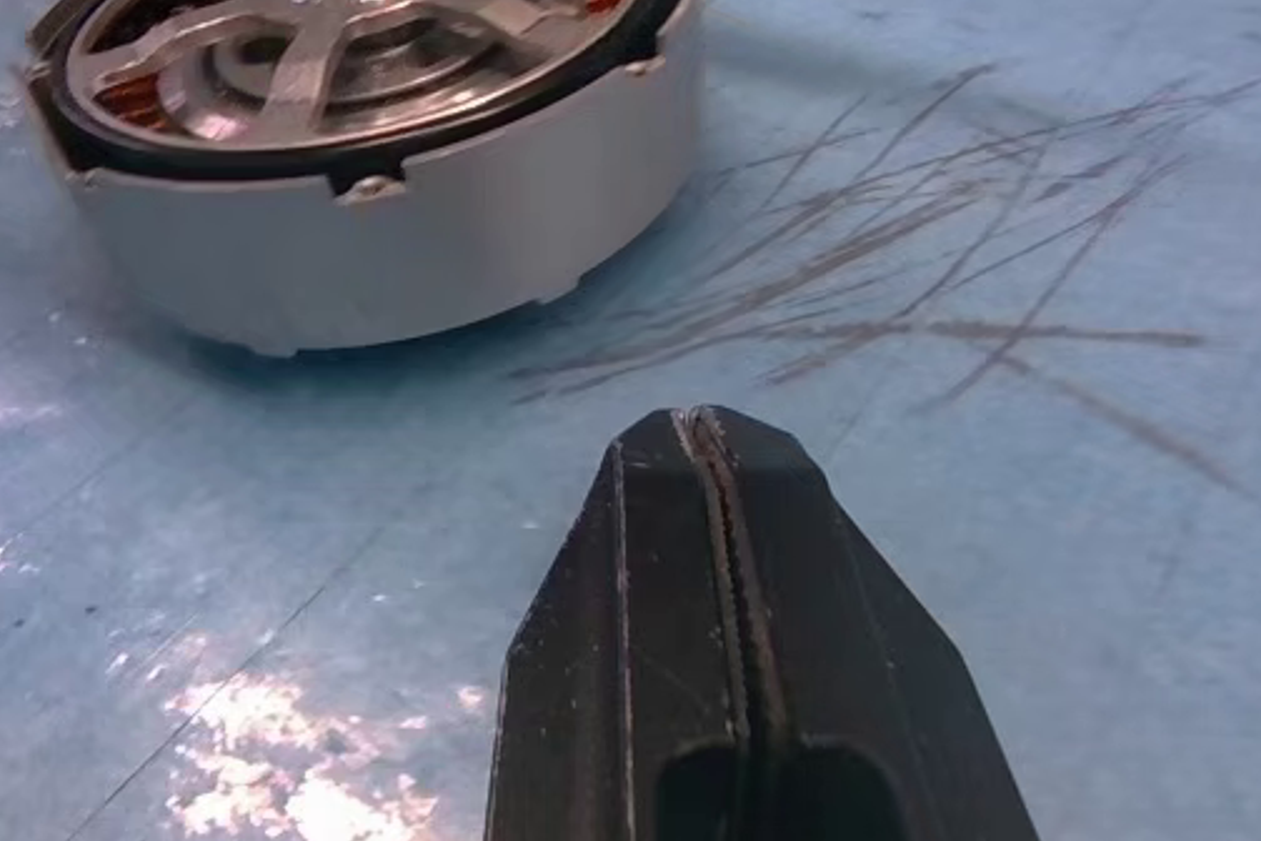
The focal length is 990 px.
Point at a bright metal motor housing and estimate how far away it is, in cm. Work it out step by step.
Pixel: (376, 113)
Opposite edges: (65, 182), (698, 31)
Span in pixels = sqrt((698 - 65)**2 + (182 - 31)**2) = 651 px
Real span ~ 7.9 cm
Depth = focal length * real span / span in pixels = 990 * 7.9 / 651 = 12.0 cm
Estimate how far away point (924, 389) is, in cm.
12.1
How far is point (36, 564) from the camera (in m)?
0.116
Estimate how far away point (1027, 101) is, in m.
0.160
